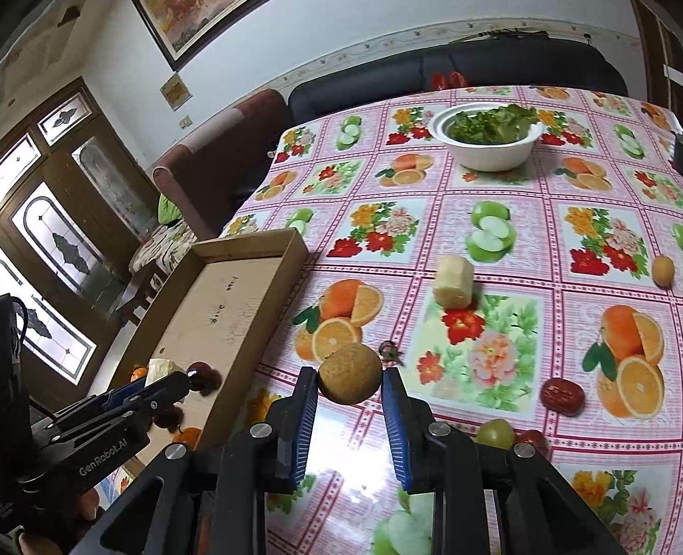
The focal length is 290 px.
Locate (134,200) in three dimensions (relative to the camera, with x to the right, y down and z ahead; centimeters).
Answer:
(-232.4, -92.4, 254.7)

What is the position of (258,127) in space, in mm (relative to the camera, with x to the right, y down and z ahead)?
(-485, -889, 1491)

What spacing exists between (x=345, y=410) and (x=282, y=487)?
0.133 meters

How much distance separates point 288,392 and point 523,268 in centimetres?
21.9

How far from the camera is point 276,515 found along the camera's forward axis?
145 millimetres

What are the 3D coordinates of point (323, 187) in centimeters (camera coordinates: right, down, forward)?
(-2.7, -13.8, 42.7)

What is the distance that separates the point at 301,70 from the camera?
4.853 ft

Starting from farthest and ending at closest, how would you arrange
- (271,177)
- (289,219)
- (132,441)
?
(271,177)
(289,219)
(132,441)

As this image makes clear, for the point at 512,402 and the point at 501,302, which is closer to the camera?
the point at 512,402

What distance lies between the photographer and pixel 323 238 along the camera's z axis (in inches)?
13.46

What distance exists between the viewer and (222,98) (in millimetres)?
1782

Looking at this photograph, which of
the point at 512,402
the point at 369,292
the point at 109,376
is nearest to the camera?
the point at 512,402

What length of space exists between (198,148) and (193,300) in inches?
46.41

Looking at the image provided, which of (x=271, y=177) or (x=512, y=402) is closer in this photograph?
(x=512, y=402)

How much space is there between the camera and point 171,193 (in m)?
1.201

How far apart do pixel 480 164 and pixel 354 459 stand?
1.062ft

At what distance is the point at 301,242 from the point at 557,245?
0.260 metres

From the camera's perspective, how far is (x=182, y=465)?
5.6 centimetres

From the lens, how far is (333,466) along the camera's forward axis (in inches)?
6.36

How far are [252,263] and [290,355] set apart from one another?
0.162 metres

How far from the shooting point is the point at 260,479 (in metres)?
0.059

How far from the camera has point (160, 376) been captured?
6.62 inches
